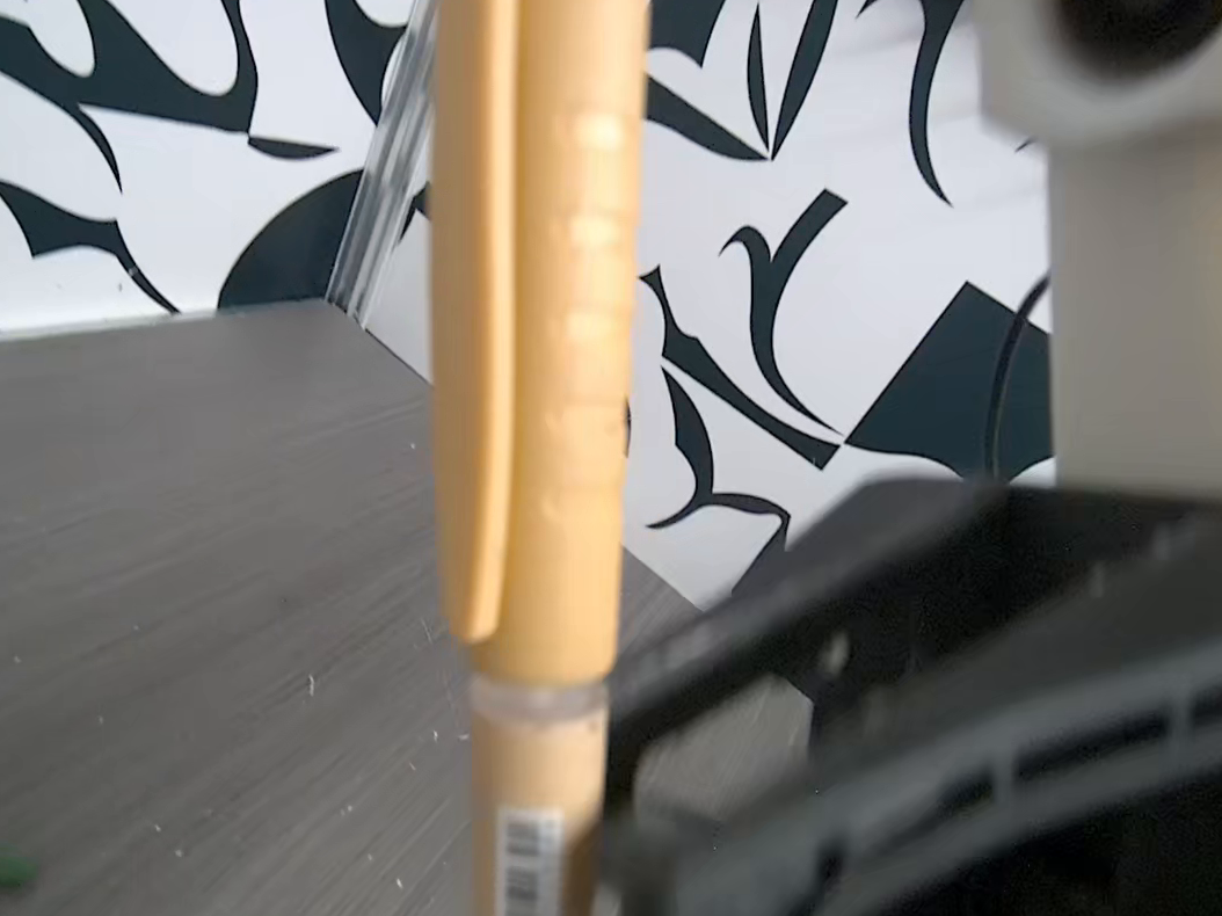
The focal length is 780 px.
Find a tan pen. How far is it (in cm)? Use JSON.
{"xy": [540, 29], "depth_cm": 4.8}
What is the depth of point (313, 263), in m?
0.757
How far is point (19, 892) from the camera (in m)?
0.290
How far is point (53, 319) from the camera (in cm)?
56.5
